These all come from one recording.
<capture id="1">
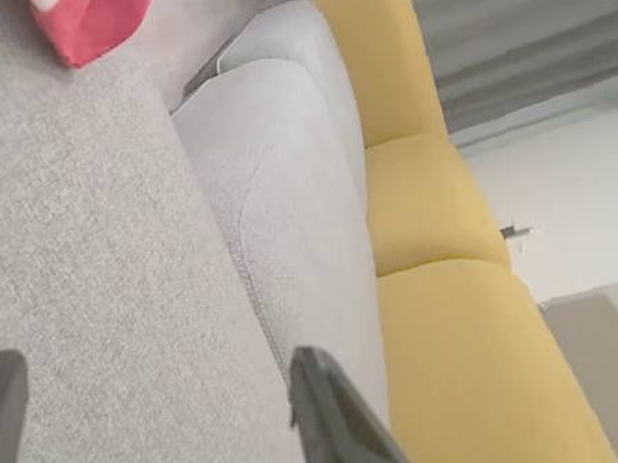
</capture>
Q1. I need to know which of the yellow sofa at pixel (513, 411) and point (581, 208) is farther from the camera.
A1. Point (581, 208), by depth.

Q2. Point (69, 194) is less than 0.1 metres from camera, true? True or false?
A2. False

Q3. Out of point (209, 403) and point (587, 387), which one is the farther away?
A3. Point (587, 387), it's more distant.

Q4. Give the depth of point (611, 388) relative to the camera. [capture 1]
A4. Somewhere near 1.67 metres.

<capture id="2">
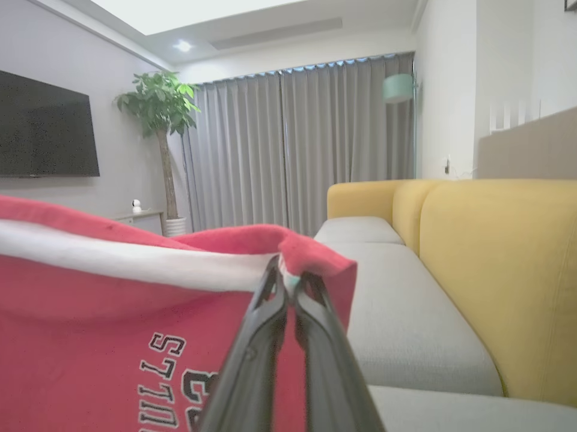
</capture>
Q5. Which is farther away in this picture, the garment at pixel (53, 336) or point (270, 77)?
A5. Point (270, 77) is deeper.

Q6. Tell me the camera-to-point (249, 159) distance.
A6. Roughly 3.97 metres.

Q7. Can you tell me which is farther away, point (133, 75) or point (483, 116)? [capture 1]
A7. Point (483, 116) lies farther out.

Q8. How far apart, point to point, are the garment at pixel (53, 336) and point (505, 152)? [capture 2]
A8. Roughly 1.62 metres in a straight line.

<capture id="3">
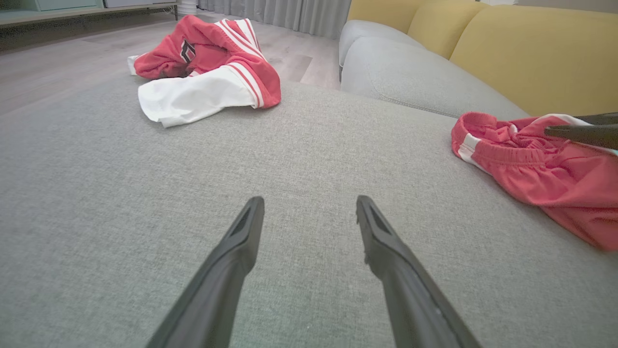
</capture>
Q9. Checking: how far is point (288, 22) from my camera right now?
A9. 3.19 metres or so.

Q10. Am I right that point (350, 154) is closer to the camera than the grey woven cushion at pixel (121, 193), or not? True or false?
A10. False

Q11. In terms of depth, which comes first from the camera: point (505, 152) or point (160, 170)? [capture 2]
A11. Point (505, 152) is in front.

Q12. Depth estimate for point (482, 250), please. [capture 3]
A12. The camera is 0.18 metres from point (482, 250).

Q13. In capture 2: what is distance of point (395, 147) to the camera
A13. I'd estimate 3.56 metres.

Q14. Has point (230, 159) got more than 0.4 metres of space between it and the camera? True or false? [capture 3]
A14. False

